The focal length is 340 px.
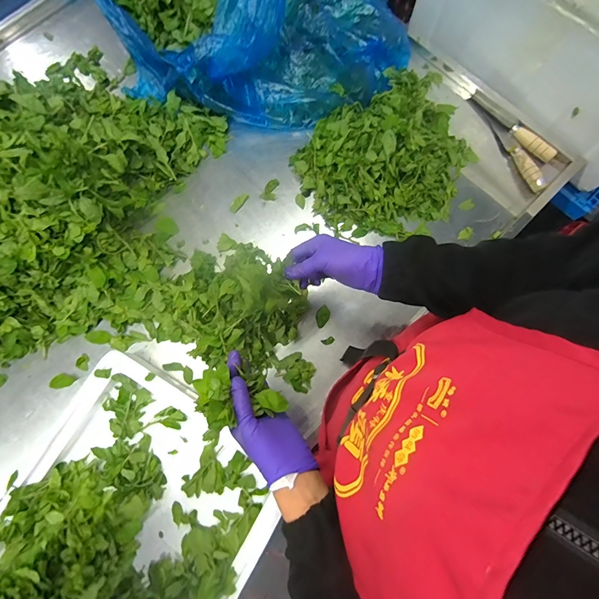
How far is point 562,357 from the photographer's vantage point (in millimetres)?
203

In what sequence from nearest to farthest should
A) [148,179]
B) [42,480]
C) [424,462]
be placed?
[424,462] → [42,480] → [148,179]

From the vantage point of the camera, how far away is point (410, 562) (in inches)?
8.01

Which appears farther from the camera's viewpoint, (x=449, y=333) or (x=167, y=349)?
(x=167, y=349)

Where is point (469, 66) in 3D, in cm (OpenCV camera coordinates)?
(35.3, -48.3, 69.6)

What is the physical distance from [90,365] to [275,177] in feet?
1.586

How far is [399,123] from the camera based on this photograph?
58.1 cm

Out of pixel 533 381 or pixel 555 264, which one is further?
pixel 555 264

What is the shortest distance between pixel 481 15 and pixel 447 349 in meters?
0.669

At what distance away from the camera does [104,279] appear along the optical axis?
560 millimetres

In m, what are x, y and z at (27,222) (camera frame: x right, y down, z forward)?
(-0.412, -0.117, 0.509)

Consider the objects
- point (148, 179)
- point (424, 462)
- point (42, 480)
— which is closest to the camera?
point (424, 462)

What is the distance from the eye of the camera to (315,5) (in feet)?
2.011

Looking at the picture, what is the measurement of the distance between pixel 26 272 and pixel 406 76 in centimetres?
77.3

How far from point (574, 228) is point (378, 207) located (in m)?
0.646

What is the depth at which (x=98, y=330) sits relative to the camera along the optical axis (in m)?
0.605

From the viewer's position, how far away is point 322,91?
65.5 cm

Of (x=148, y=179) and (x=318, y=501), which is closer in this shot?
(x=318, y=501)

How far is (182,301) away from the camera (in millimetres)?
566

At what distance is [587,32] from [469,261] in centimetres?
45.8

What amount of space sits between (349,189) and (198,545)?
609 millimetres

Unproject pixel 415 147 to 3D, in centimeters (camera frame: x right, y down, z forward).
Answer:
(20.4, -26.7, 59.0)

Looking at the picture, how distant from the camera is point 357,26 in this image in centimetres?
62.2
